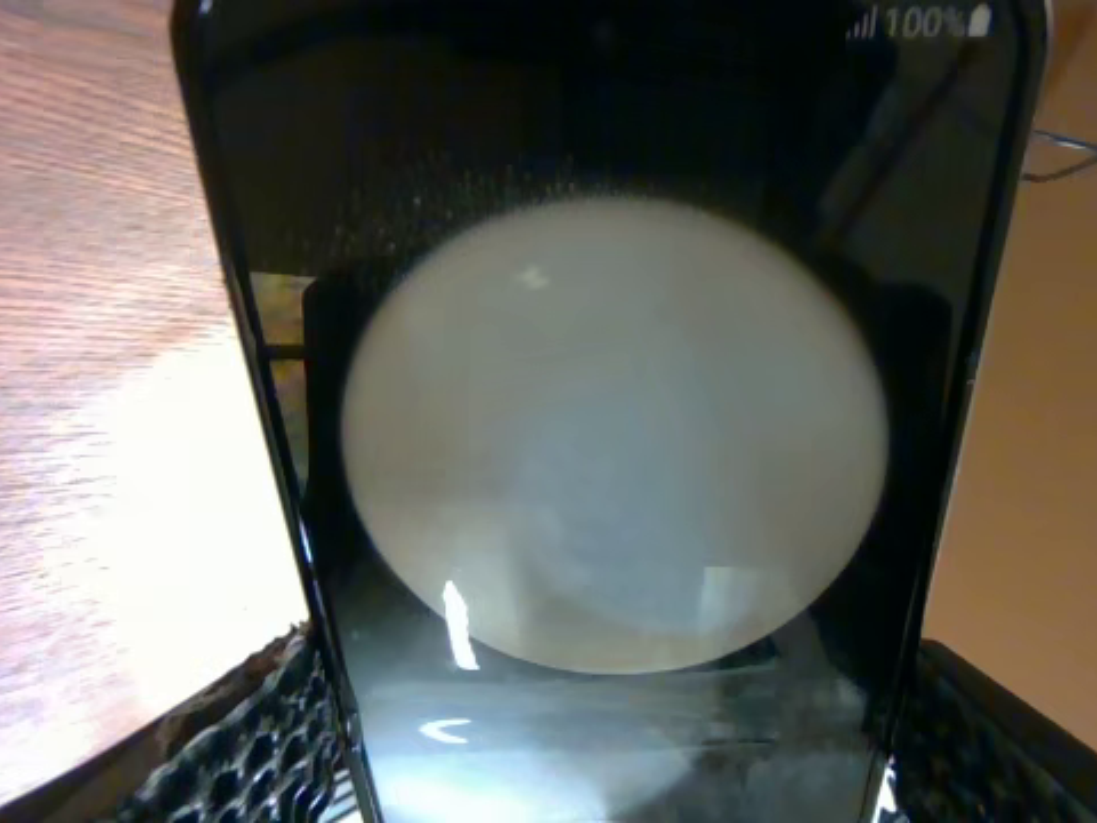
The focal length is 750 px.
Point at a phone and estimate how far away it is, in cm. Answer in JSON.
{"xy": [618, 392], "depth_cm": 7.8}
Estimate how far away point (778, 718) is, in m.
0.098
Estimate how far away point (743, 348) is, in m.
0.077
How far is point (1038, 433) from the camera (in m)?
0.852
